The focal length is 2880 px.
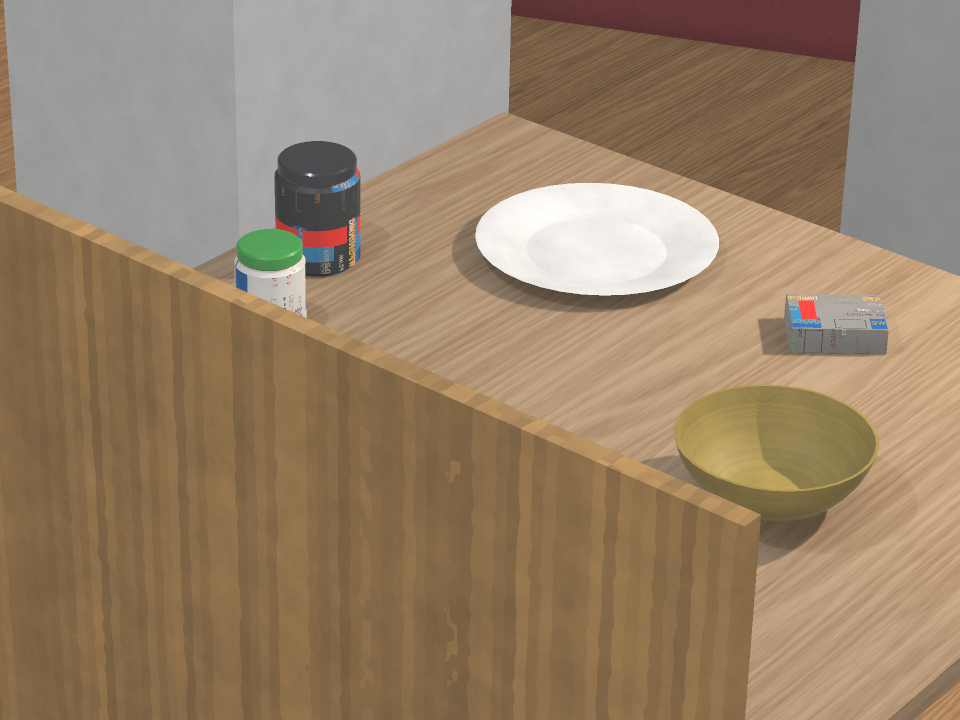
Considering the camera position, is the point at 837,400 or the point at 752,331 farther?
the point at 752,331

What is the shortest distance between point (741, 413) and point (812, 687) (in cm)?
36.9

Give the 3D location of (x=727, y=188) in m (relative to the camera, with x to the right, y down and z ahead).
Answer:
(0.418, -0.290, 4.861)

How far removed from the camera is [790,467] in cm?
263.2

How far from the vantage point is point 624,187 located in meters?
3.10

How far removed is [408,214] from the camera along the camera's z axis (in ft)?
10.08

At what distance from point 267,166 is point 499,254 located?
36.64 inches

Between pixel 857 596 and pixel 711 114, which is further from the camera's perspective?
pixel 711 114

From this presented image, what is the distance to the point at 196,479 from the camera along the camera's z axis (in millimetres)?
2368

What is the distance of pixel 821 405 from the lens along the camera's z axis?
2.63m

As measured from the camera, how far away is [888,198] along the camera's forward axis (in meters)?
4.19

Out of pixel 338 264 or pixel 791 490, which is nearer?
pixel 791 490

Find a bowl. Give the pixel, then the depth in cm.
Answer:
(776, 448), 264.4 cm

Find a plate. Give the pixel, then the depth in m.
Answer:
[597,239], 3.021 m

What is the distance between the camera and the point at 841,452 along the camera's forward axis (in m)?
2.61

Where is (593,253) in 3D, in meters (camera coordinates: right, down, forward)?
(0.118, -0.111, 2.994)

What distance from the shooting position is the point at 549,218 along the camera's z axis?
120.31 inches

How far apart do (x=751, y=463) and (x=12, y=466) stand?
668 millimetres

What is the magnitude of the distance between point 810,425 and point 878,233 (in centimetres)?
162.7
